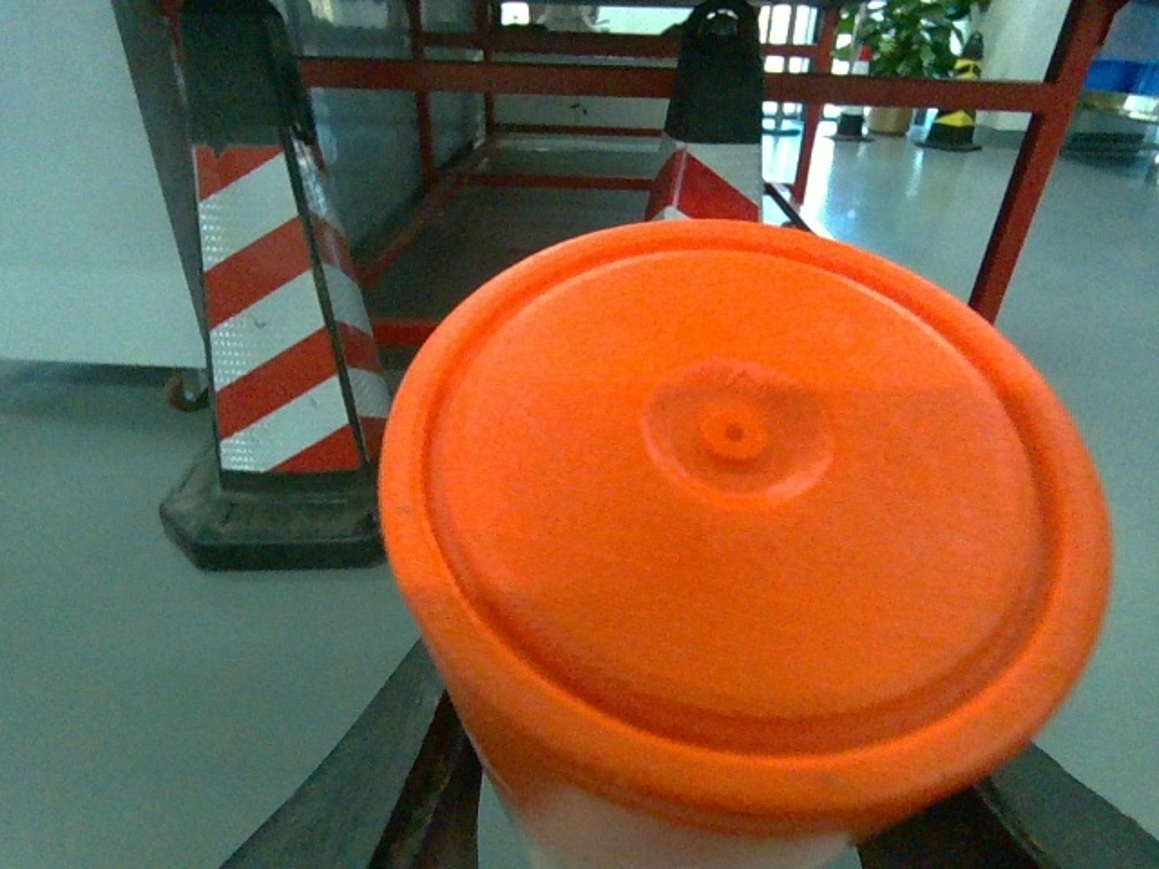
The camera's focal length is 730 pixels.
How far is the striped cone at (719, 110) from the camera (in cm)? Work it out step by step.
Real size ~ 10.9 cm
Endpoints: (669, 110), (761, 110)
Size in pixels = 761 - 669 = 92 px
Depth = focal length * real size / size in pixels = 730 * 10.9 / 92 = 86.5 cm
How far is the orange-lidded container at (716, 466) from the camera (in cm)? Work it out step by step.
Real size ~ 6.1 cm
Endpoints: (601, 232), (890, 821)
Size in pixels = sqrt((890 - 601)**2 + (821 - 232)**2) = 656 px
Depth = focal length * real size / size in pixels = 730 * 6.1 / 656 = 6.8 cm
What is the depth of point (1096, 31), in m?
1.002
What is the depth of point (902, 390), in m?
0.065
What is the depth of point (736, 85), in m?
0.835
